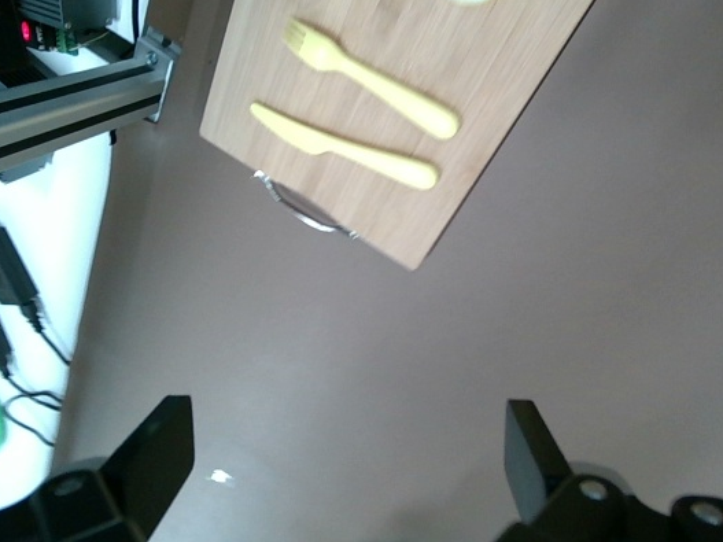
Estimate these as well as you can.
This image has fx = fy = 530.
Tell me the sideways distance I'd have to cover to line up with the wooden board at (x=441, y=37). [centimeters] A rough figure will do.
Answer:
5 cm right
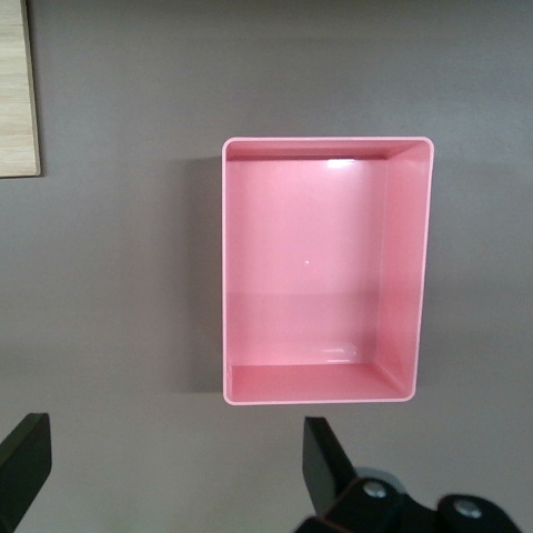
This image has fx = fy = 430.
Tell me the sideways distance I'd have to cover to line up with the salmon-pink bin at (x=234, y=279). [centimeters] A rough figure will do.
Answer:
5 cm right
